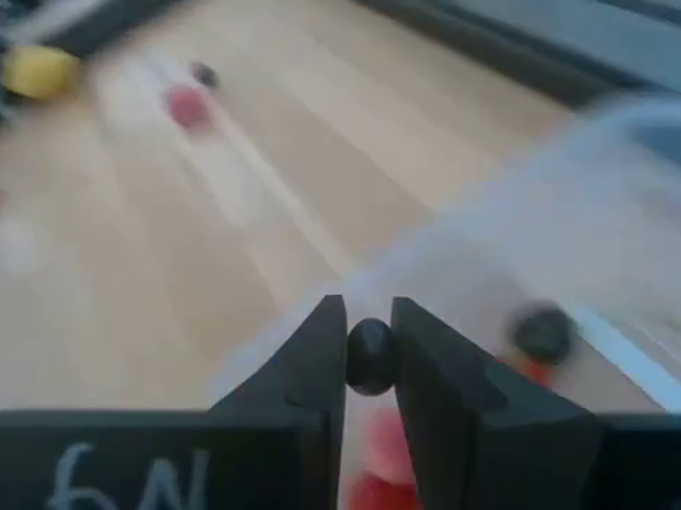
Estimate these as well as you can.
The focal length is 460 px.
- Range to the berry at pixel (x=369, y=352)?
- Roughly 0.096 meters from the viewpoint.
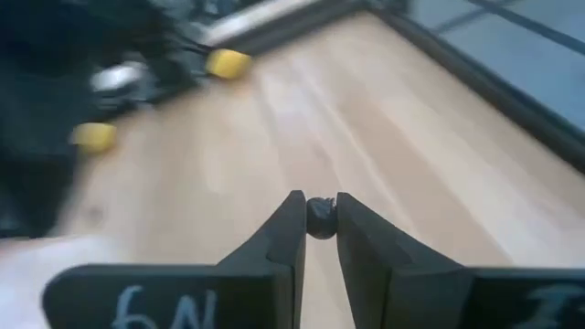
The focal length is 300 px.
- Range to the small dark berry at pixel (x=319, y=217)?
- Roughly 0.099 meters from the viewpoint.
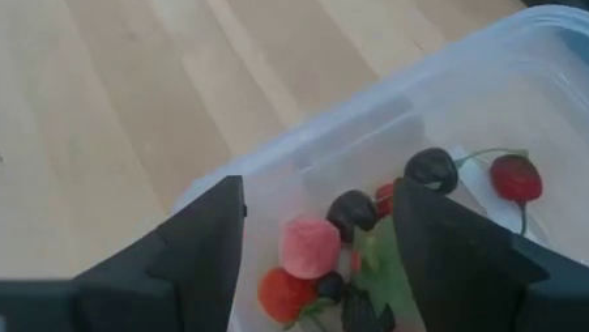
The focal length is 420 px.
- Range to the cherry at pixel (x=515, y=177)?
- Roughly 0.201 meters from the viewpoint.
